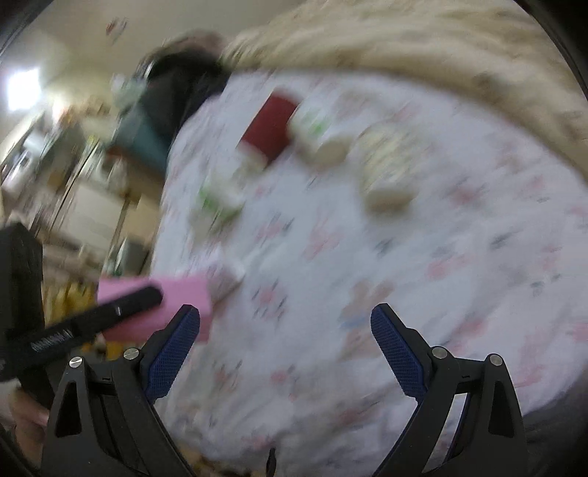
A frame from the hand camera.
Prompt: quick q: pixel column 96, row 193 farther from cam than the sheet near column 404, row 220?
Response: yes

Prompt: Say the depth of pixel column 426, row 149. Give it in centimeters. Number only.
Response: 22.6

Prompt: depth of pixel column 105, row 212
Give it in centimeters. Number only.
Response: 204.0

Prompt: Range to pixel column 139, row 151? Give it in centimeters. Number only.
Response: 49.4

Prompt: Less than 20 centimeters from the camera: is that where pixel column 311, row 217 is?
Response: no

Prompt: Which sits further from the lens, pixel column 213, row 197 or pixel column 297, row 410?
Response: pixel column 213, row 197

